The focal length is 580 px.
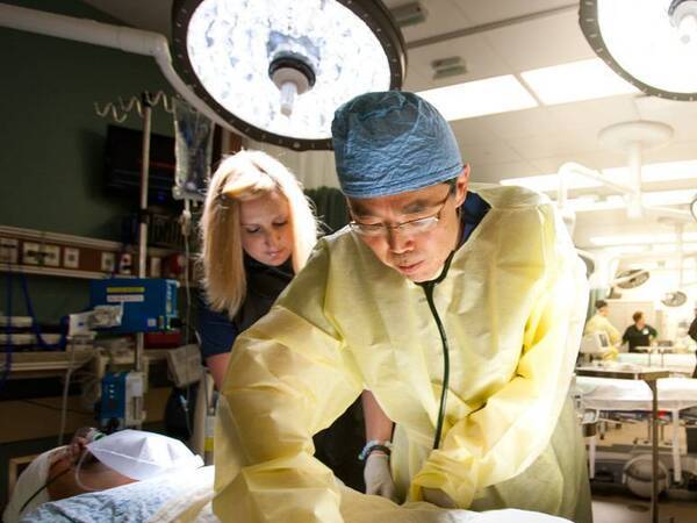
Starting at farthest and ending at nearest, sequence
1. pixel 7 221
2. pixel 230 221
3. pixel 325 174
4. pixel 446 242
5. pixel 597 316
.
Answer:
pixel 597 316 → pixel 325 174 → pixel 7 221 → pixel 230 221 → pixel 446 242

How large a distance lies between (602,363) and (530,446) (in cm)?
343

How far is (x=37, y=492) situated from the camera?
1.30 metres

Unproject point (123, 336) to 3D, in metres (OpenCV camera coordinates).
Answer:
(-1.23, 0.41, 3.14)

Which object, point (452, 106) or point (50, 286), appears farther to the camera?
point (452, 106)

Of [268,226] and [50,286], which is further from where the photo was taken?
[50,286]

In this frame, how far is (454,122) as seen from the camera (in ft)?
14.0

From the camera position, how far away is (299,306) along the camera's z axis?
2.95 ft

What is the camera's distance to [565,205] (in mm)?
2291

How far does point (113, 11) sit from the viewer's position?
10.3 feet

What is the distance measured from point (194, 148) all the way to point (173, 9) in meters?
1.63

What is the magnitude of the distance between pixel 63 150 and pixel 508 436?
2.97 m

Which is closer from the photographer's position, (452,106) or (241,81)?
(241,81)

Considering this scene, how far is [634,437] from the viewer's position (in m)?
6.04

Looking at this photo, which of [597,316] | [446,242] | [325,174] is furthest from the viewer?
[597,316]

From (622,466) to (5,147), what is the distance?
428cm

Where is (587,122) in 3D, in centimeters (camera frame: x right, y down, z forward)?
(175, -102, 422)

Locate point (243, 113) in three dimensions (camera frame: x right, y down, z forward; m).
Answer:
(-0.17, -0.24, 0.92)

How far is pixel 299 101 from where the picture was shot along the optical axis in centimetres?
97

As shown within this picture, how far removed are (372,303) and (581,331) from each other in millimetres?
334

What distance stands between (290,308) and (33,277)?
2504 millimetres

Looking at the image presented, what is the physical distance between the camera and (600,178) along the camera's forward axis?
2834 millimetres

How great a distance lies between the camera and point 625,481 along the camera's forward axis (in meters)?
3.75
